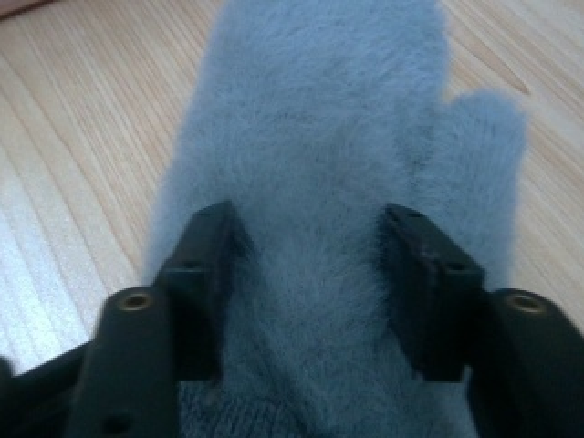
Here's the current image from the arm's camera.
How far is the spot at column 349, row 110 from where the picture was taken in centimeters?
about 13.4 cm

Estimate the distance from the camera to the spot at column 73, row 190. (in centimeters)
about 12.3 cm

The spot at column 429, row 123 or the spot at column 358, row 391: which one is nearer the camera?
the spot at column 358, row 391

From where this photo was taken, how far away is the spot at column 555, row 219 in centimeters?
about 13.8 cm

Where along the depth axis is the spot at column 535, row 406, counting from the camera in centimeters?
about 5.1 cm

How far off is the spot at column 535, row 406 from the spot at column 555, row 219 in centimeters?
about 10.6 cm

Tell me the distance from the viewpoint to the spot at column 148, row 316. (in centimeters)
about 6.2 cm

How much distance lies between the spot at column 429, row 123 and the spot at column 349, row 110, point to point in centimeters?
about 2.7 cm

